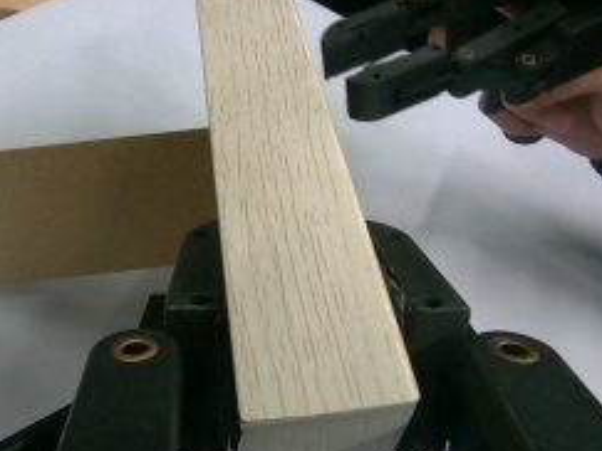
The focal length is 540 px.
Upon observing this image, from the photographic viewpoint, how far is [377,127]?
0.453 metres

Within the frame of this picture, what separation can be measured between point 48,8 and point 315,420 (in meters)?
0.436

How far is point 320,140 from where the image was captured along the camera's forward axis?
0.089 meters

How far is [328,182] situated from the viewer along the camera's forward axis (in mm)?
83

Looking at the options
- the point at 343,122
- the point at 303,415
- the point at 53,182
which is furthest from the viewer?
the point at 343,122

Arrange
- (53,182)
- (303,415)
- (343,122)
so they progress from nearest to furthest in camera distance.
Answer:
(303,415) < (53,182) < (343,122)

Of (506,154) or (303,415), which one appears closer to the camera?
(303,415)

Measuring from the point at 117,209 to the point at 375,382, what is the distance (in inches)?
7.13

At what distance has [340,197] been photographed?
0.267 feet

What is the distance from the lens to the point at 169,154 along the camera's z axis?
21.6 cm

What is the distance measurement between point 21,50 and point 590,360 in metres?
0.433

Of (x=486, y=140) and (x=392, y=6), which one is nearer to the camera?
(x=392, y=6)

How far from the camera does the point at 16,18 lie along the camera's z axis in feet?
1.241

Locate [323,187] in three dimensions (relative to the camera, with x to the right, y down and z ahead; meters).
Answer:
(0.003, -0.006, 0.082)

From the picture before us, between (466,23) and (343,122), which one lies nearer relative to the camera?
(466,23)

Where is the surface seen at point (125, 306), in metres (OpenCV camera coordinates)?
(-0.088, 0.040, 0.260)

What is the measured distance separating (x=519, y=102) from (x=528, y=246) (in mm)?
214

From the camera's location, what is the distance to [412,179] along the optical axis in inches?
16.62

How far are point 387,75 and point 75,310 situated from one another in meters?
0.177

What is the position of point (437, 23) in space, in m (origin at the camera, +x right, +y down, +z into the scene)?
(0.059, -0.089, 0.248)

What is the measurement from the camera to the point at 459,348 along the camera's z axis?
0.079 meters

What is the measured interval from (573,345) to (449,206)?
12.4 cm

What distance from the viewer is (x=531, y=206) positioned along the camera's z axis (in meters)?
0.456
